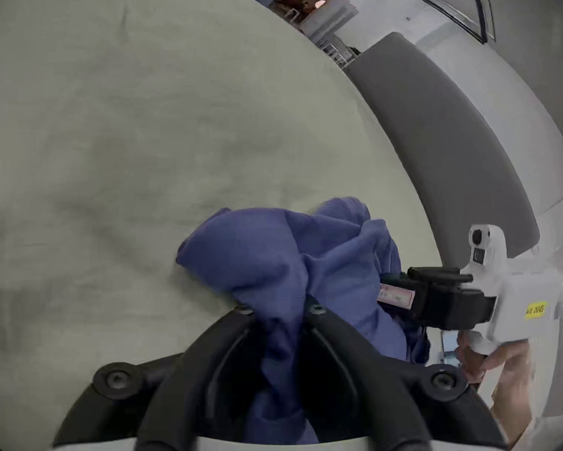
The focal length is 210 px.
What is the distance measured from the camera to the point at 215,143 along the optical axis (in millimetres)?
159

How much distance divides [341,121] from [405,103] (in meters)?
0.783

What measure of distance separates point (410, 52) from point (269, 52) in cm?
111.2

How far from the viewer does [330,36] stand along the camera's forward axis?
14.851ft

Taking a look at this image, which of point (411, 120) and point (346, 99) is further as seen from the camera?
point (411, 120)

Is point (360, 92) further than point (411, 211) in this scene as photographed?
Yes

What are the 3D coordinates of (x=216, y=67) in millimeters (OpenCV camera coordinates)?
(-78, -188, 197)

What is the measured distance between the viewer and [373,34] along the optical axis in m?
4.943

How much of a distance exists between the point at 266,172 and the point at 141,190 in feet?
0.369

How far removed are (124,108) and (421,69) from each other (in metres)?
1.337

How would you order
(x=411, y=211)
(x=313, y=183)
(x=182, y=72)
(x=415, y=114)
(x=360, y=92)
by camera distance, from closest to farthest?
(x=182, y=72)
(x=313, y=183)
(x=411, y=211)
(x=415, y=114)
(x=360, y=92)

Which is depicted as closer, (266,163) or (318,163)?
(266,163)

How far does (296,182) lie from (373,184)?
0.848ft

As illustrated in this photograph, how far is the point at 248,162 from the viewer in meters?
0.178

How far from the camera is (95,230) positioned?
0.081 meters

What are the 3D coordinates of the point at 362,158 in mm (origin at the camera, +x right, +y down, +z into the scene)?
(180, -144, 427)

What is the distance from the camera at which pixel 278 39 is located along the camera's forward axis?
1.473 feet

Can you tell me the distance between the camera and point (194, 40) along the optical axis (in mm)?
187

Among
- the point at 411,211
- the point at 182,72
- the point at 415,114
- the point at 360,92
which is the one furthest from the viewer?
the point at 360,92

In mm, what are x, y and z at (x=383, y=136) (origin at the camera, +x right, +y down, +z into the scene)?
(498, -420, 879)

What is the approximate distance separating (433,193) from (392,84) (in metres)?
0.677

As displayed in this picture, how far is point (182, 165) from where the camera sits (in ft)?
0.430

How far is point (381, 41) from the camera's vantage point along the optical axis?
2.993 feet
